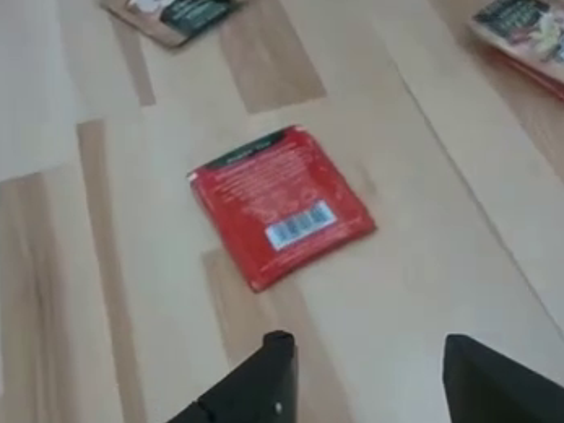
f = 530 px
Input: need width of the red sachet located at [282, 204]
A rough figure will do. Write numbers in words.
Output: Six centimetres
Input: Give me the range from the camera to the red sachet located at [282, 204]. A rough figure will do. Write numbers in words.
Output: Twenty-five centimetres
